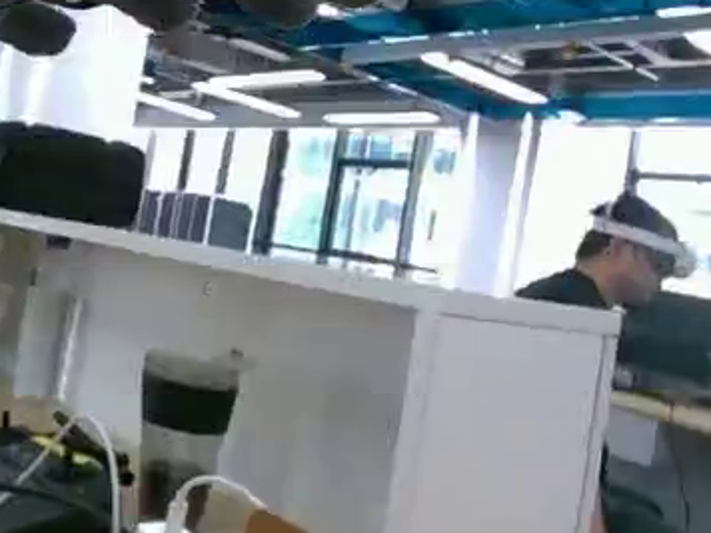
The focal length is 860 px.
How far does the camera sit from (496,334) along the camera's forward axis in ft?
1.845

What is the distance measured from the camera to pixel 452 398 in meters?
0.536

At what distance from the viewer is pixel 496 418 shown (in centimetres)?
56.8

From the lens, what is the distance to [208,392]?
743 mm

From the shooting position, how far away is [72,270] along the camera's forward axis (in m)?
1.109

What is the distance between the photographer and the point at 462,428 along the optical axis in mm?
545

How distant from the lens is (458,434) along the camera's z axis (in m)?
0.543

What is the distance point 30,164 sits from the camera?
0.985 m
